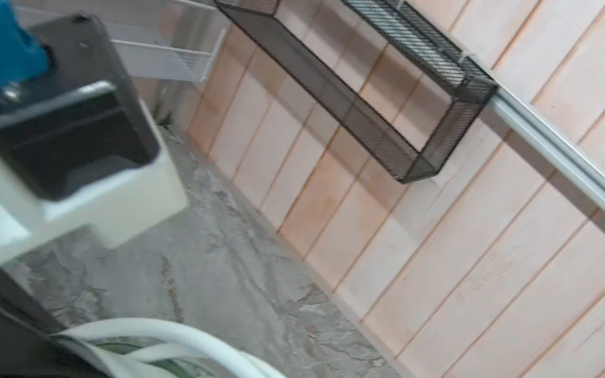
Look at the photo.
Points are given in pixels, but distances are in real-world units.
The vector from point (x=99, y=40) to point (x=533, y=16) has a length of 57 cm.
Point (x=363, y=4) appears at a camera distance of 55 cm.
Point (x=109, y=120) and point (x=420, y=277) differ in depth, and the closer of them is point (x=109, y=120).
From the viewpoint of this photo, point (x=533, y=16) is 56 cm away.
In the real scene, point (x=420, y=277) and point (x=517, y=119) are separated by 26 cm, point to point.
Between point (x=99, y=40) and point (x=517, y=119), the lens is nearest to point (x=99, y=40).
Along the camera's viewing axis, point (x=180, y=310) is 60 cm out.
The real-world distance between point (x=363, y=4) and point (x=109, y=120) is approximately 48 cm.
